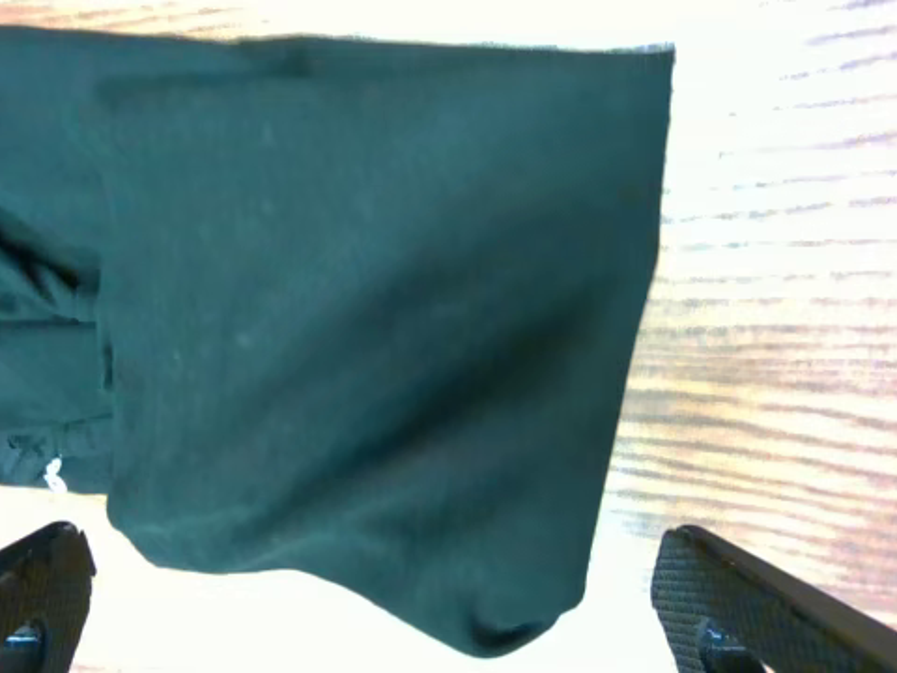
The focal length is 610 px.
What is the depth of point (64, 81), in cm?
22.8
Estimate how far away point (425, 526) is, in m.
0.229
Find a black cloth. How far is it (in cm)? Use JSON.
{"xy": [242, 272], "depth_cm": 22.5}
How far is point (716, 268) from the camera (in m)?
0.193
